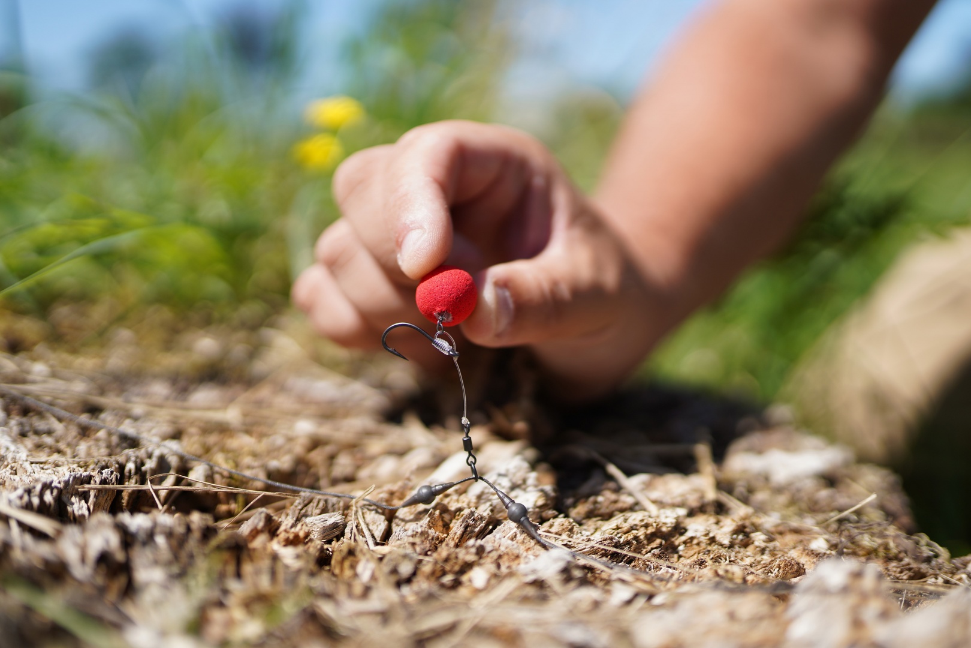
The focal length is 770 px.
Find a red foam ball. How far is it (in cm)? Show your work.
Location: (447, 296)
Endpoints: (415, 298), (477, 293)
Span in pixels = √((477 - 415)² + (298 - 293)²) = 62 px
Actual span ≈ 1.5 cm
Distance = focal length × actual span / span in pixels = 770 × 1.5 / 62 = 18.6 cm
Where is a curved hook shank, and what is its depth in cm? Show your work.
Location: (429, 337)
Endpoints: (382, 335), (457, 351)
Span in pixels = √((457 - 382)² + (351 - 335)²) = 77 px
Actual span ≈ 1.9 cm
Distance = focal length × actual span / span in pixels = 770 × 1.9 / 77 = 19.0 cm
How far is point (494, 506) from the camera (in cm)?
18.7
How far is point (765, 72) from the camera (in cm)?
29.0
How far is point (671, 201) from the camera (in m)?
0.272
